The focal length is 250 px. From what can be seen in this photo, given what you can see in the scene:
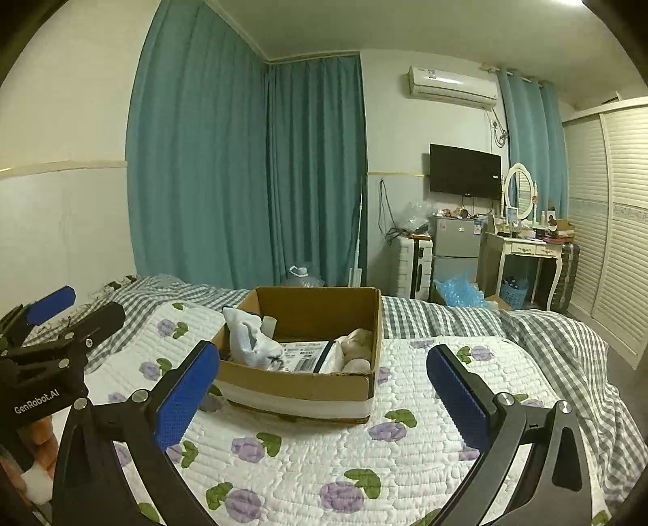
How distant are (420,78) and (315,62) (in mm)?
1054

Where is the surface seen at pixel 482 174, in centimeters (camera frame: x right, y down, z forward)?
(141.4, -85.3, 176.6)

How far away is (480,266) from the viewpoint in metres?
1.839

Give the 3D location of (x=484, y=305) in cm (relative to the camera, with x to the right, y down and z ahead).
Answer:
(102.5, 21.8, 134.2)

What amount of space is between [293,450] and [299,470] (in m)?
0.034

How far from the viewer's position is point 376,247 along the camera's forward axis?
220.6 cm

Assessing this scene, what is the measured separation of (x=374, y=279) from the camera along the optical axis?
7.470 feet

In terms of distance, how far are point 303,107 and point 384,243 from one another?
1520mm

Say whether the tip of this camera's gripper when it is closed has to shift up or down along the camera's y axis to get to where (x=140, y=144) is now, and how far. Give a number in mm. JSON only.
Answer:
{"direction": "up", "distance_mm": 603}

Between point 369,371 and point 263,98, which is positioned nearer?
point 369,371

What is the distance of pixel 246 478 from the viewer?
0.204 m

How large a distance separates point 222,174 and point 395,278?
148.6 centimetres

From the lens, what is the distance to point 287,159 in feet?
7.081

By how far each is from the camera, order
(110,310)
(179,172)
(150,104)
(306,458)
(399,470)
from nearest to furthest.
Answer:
1. (110,310)
2. (399,470)
3. (306,458)
4. (150,104)
5. (179,172)

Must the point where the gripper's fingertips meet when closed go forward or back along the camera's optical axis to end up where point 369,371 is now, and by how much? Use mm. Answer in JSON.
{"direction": "forward", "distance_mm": 114}

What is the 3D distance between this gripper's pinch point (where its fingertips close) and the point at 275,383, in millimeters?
170

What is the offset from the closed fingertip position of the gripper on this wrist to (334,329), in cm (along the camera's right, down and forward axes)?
(1.9, 6.8, 31.0)

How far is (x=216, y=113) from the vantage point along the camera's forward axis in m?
1.293

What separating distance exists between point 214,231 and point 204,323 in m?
1.151

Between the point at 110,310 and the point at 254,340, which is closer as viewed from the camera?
the point at 110,310

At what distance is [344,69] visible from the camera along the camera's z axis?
181.7cm

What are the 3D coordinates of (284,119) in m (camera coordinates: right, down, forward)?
(-0.373, -1.456, 2.056)

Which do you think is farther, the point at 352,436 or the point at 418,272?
the point at 418,272

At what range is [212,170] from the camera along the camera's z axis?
1.364 metres

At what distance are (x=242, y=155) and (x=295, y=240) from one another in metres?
0.949

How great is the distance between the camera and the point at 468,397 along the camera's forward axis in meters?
0.067

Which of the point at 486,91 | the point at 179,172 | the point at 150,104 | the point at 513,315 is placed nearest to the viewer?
the point at 513,315
